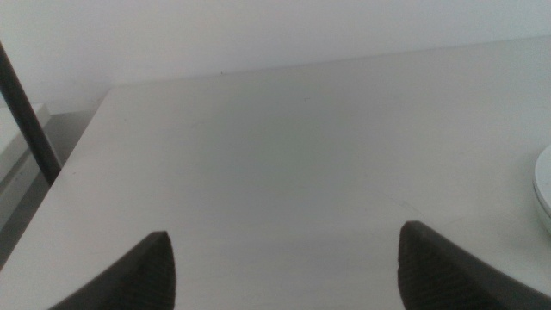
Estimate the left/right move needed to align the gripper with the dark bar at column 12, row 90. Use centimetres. 26.0 centimetres left.
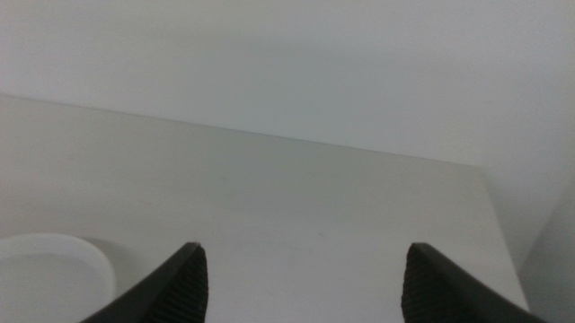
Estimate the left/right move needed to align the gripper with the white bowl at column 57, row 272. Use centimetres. 24.1 centimetres left.
